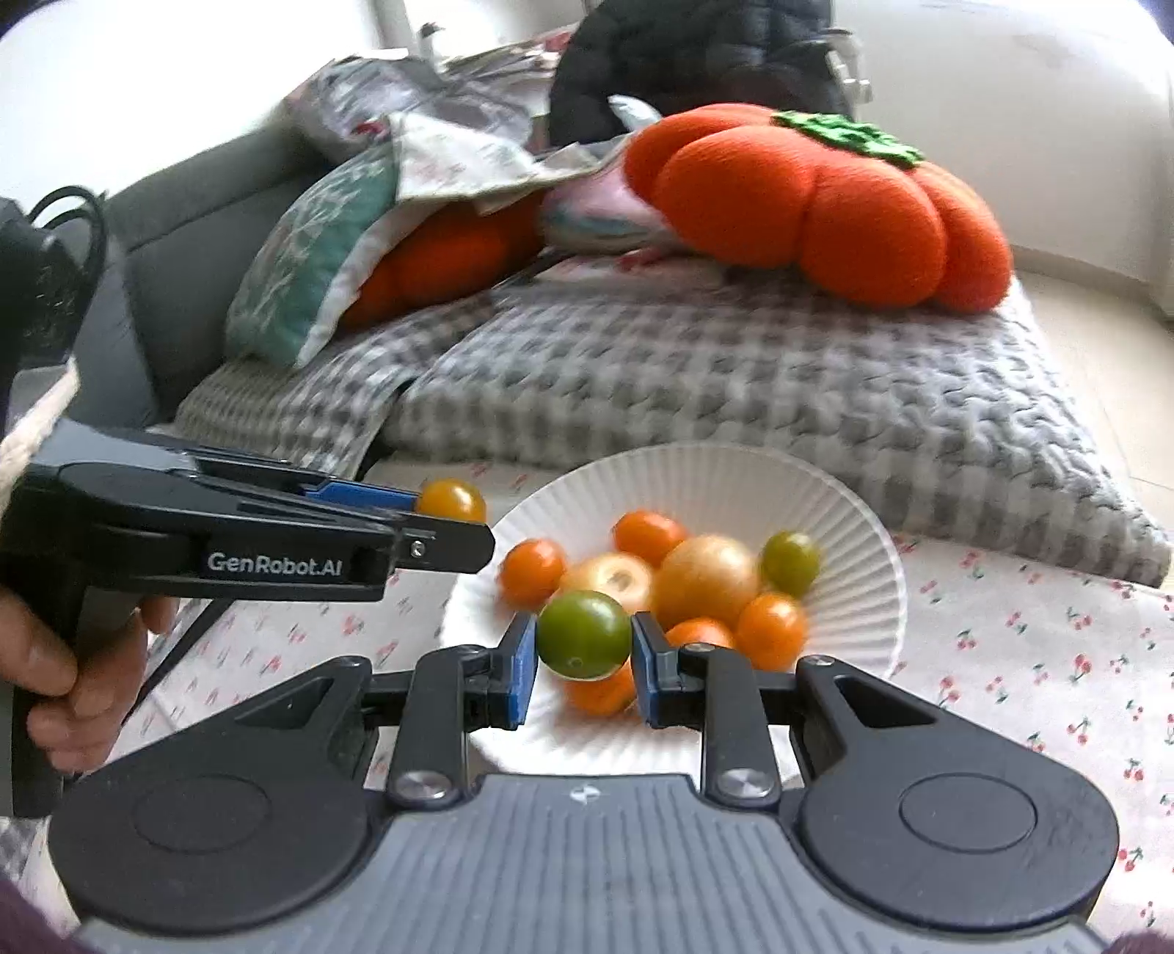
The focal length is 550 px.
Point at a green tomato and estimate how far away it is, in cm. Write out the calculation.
Pixel: (585, 630)
Opposite edges: (583, 591), (583, 679)
Apparent span = 679 - 591 = 88 px
True span ≈ 2.3 cm
Distance from the camera = focal length * true span / apparent span = 550 * 2.3 / 88 = 14.4 cm
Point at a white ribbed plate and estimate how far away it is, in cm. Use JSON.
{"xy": [748, 494], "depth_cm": 28.6}
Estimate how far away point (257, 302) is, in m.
0.51
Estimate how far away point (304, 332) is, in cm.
47.9
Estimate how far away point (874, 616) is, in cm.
20.1
